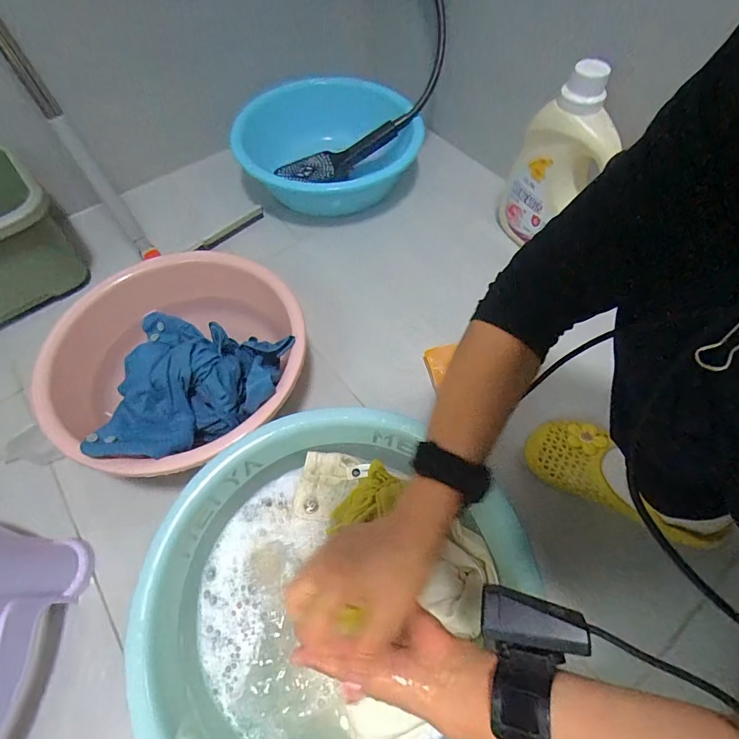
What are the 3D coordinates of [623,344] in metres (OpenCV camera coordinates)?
(0.215, -0.021, 0.356)

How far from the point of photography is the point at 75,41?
0.569m

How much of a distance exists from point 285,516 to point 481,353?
31.7cm

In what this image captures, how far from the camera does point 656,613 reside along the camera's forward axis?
1.627 feet

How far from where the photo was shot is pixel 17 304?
0.715 m

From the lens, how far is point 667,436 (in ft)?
1.234

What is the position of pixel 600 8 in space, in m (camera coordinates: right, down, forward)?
(0.525, -0.820, 0.956)

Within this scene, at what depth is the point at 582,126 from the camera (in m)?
0.599

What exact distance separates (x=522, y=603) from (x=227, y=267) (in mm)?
566

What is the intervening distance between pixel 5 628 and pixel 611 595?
670 mm

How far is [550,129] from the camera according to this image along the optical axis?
0.629m

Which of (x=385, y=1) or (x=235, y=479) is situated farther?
(x=385, y=1)

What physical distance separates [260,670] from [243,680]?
17 millimetres

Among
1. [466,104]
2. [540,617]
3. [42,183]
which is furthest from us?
[466,104]

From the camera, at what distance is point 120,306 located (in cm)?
60.0

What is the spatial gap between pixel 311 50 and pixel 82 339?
0.693 m

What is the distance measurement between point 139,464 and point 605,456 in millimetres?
554

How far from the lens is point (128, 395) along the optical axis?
50.8 centimetres

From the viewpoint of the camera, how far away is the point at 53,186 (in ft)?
2.637

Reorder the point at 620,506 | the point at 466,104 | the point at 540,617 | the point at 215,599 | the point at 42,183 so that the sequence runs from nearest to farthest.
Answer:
1. the point at 540,617
2. the point at 215,599
3. the point at 620,506
4. the point at 42,183
5. the point at 466,104

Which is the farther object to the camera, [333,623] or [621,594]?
[621,594]

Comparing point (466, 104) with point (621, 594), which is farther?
point (466, 104)

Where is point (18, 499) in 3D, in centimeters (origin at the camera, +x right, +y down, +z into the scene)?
(-47.4, 17.5, 56.8)
